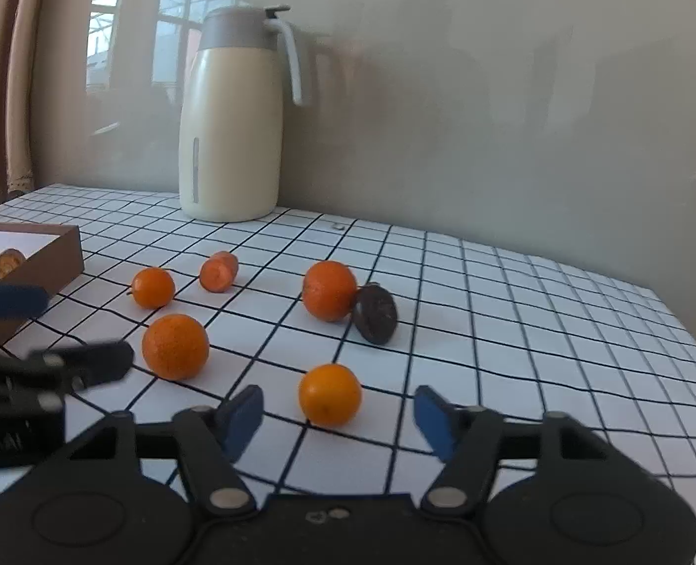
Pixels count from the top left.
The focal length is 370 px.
In this image, the depth of the surface at [366, 329] is roughly twenty-five centimetres.
The segment joining the surface at [615, 390] and the surface at [116, 170] has a length of eighty centimetres.
From the lens, the surface at [593, 288] is about forty-one centimetres away.
